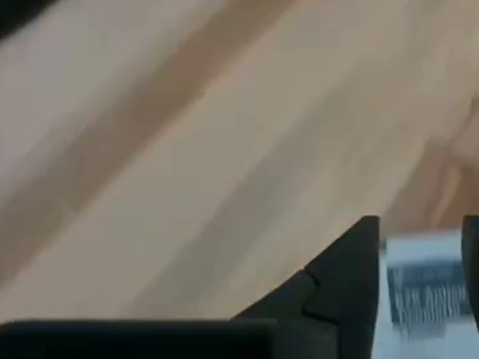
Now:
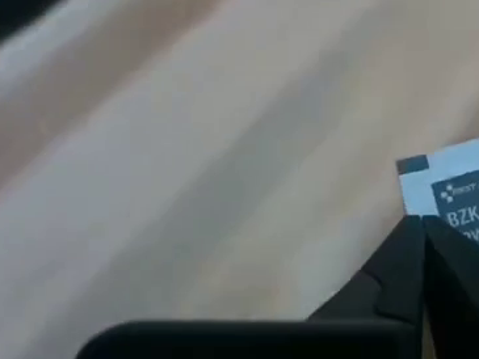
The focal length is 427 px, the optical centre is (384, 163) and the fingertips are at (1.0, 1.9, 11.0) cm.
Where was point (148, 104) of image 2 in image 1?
[146, 184]
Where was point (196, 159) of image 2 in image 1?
[182, 233]
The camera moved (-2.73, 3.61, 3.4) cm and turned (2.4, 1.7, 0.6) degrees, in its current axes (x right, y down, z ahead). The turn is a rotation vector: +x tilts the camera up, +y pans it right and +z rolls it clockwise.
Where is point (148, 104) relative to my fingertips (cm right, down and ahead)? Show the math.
Match in image 1: (146, 184)
Lens distortion: small
With the camera's turn undone = (146, 184) rotated by (-2.4, -1.7, -0.6) degrees = (129, 205)
Shift in y = 205 − 104 = 101 px
Pixels from centre = 205 − 163 = 42 px
Depth = (focal length × move down − pixels from centre × move ahead) / shift = (427 × 3.61 − 42 × 3.4) / 101 = (1541.47 − 142.8) / 101 = 1398.67 / 101 = 13.8 cm
Right of the camera = (x − centre x) × depth / focal length = (148 − 384) × 13.8 / 427 = -7.6 cm
Down from the camera = (y − centre y) × depth / focal length = (104 − 163) × 13.8 / 427 = -1.9 cm
Offset = (right, down, depth) − fingertips = (-7.6, -1.9, 13.8) − (1.0, 1.9, 11.0) = (-8.6, -3.8, 2.8) cm
Between the fingers? no
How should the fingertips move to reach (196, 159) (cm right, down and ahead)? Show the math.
Match in image 1: (182, 233)
Lens distortion: small
With the camera's turn undone = (182, 233) rotated by (-2.4, -1.7, -0.6) degrees = (165, 255)
Shift in y = 255 − 159 = 96 px
Pixels from centre = 255 − 163 = 92 px
Depth = (focal length × move down − pixels from centre × move ahead) / shift = (427 × 3.61 − 92 × 3.4) / 96 = (1541.47 − 312.8) / 96 = 1228.67 / 96 = 12.8 cm
Right of the camera = (x − centre x) × depth / focal length = (196 − 384) × 12.8 / 427 = -5.6 cm
Down from the camera = (y − centre y) × depth / focal length = (159 − 163) × 12.8 / 427 = -0.1 cm
Offset = (right, down, depth) − fingertips = (-5.6, -0.1, 12.8) − (1.0, 1.9, 11.0) = (-6.6, -2.0, 1.8) cm
Between the fingers? no
